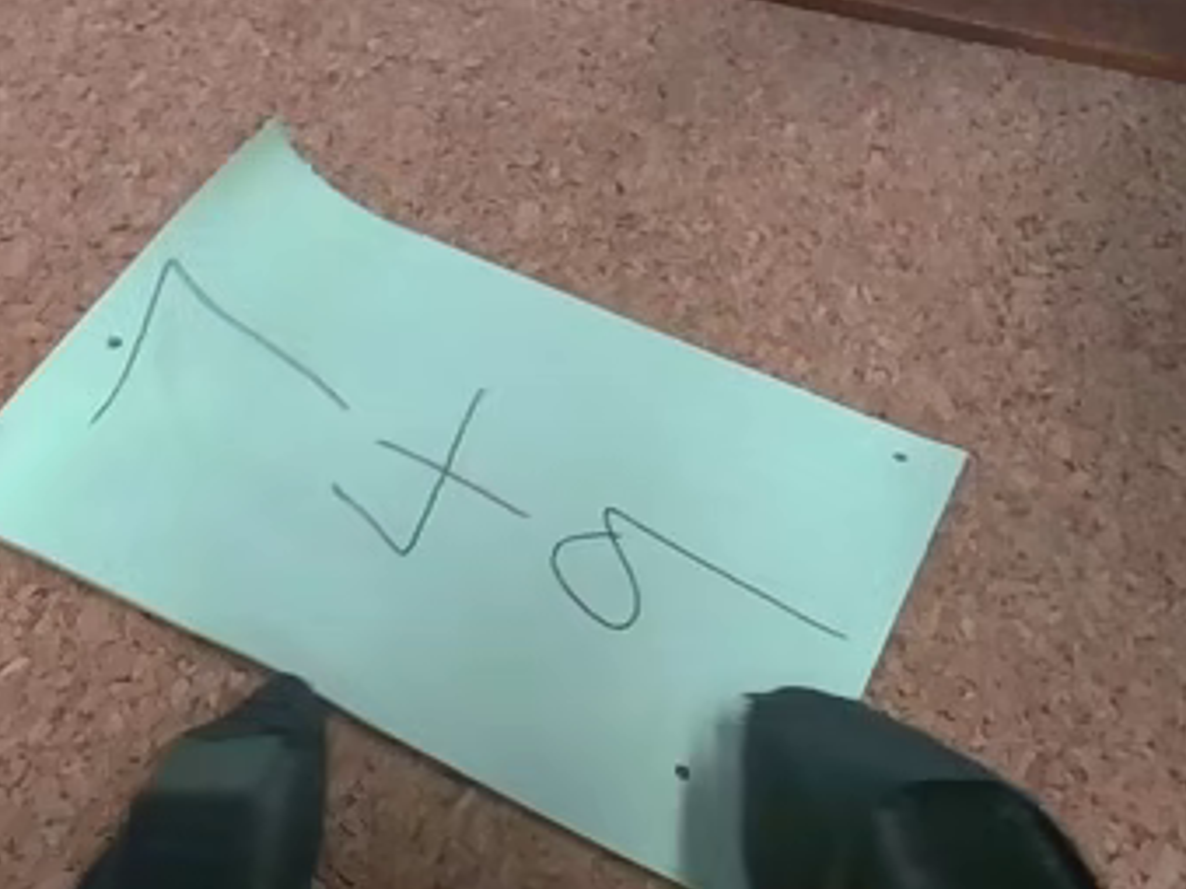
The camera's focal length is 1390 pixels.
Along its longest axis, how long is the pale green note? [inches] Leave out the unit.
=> 3.0
